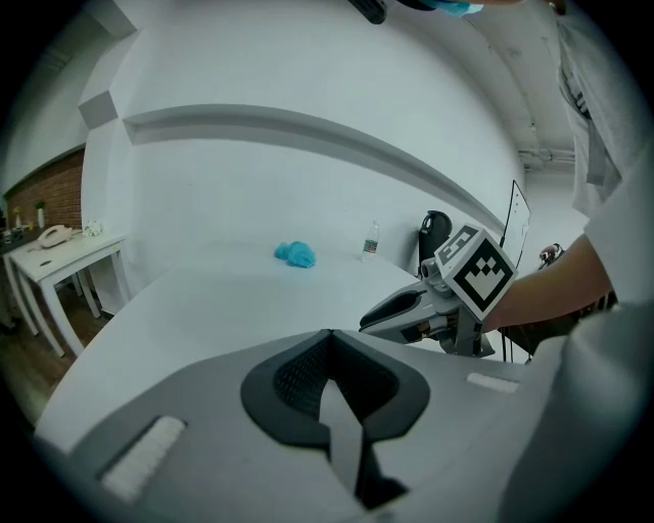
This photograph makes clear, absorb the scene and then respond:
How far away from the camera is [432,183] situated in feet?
3.70

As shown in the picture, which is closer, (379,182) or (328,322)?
(328,322)

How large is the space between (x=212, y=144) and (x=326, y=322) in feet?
3.59

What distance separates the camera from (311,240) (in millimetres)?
1012

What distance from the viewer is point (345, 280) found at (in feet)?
1.81

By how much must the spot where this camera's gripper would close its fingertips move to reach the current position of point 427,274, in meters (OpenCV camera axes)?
(0.123, -0.033, 0.075)

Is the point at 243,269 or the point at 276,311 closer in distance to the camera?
the point at 276,311

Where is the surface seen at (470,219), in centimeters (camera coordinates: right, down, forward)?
(170.6, -48.5, 144.8)

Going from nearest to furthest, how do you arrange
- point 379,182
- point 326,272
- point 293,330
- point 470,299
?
point 470,299, point 293,330, point 326,272, point 379,182

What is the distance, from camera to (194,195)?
0.71 metres

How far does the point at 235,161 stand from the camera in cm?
72.0

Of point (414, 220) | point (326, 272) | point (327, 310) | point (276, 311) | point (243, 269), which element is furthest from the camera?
point (414, 220)

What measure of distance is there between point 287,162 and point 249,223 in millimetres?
425

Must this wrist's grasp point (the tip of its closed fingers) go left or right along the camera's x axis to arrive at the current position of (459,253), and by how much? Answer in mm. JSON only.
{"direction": "right", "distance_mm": 118}

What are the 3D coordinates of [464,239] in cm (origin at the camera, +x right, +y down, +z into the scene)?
(14.3, -2.1, 13.2)

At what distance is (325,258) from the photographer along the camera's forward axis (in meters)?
0.74

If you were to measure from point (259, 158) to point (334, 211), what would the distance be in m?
0.57

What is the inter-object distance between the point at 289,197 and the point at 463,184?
1.51 meters

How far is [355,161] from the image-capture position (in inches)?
35.74

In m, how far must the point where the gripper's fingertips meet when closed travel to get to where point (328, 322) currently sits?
0.23

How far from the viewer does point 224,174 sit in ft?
2.38

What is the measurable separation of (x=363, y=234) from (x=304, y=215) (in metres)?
0.45

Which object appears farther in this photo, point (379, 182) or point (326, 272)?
point (379, 182)

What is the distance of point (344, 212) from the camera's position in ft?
3.32

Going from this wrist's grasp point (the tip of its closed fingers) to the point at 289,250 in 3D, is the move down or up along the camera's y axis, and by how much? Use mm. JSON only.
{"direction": "up", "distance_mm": 86}

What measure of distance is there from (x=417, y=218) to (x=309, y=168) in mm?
972

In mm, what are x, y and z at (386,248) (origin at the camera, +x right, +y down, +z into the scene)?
(470, -85, 1216)
